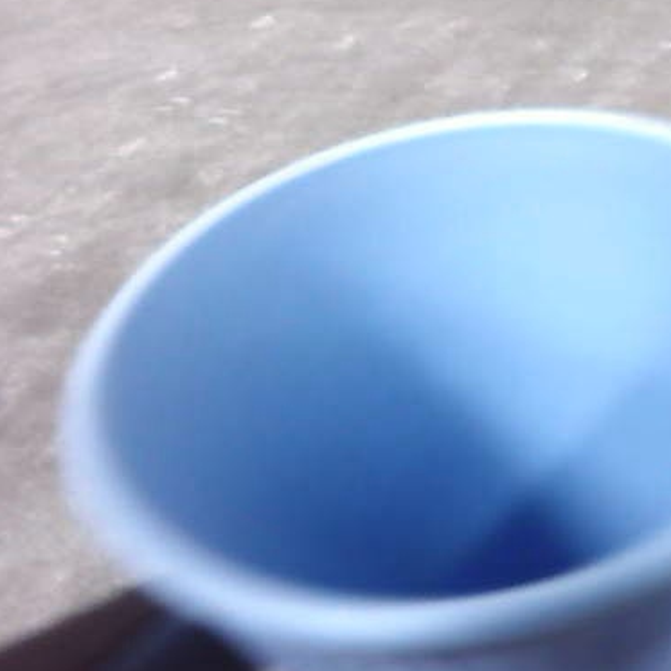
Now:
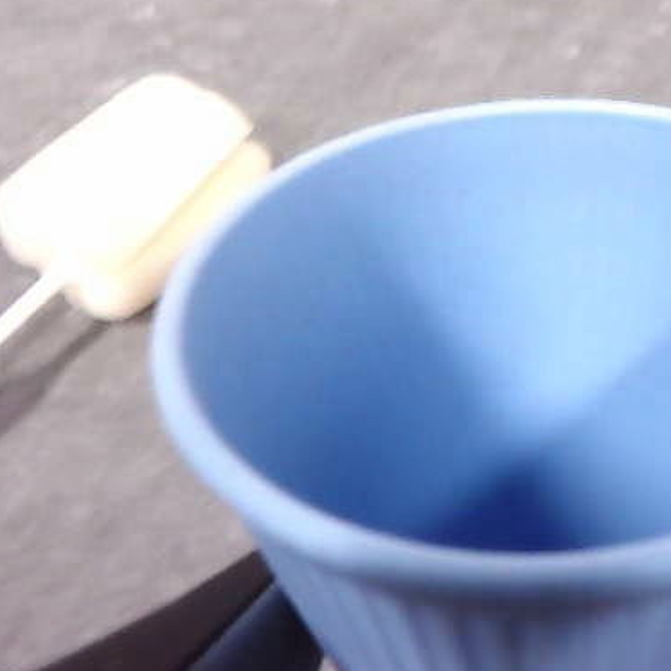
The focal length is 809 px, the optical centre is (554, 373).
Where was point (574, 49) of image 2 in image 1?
[583, 72]
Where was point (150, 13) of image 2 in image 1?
[172, 75]
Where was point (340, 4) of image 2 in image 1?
[354, 50]
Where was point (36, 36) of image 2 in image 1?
[66, 105]
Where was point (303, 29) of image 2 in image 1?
[316, 77]
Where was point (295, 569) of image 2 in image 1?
on the gripper
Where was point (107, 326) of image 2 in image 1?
hidden
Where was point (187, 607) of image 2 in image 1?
on the gripper
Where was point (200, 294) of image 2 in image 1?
moved
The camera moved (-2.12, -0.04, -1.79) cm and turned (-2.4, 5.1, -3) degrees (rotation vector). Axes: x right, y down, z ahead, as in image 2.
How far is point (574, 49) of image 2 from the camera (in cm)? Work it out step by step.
In image 1: (583, 72)
Lens distortion: small
With the camera's turn undone = (583, 72) rotated by (2.4, -5.1, 3) degrees = (528, 33)
Disparity in x = 528 - 574 = -46 px
Pixels from centre = 528 - 554 = -26 px
Depth = (focal length · move right - pixels from centre · move ahead) / disparity = (809 · (-2.12) - (-26) · (-1.79)) / (-46) = (-1715.08 - 46.54) / (-46) = -1761.62 / (-46) = 38.3 cm
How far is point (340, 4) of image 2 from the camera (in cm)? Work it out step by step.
In image 1: (354, 50)
Lens distortion: small
With the camera's turn undone = (354, 50) rotated by (2.4, -5.1, 3) degrees = (290, -12)
Disparity in x = 290 - 340 = -50 px
Pixels from centre = 290 - 554 = -264 px
Depth = (focal length · move right - pixels from centre · move ahead) / disparity = (809 · (-2.12) - (-264) · (-1.79)) / (-50) = (-1715.08 - 472.56) / (-50) = -2187.64 / (-50) = 43.8 cm
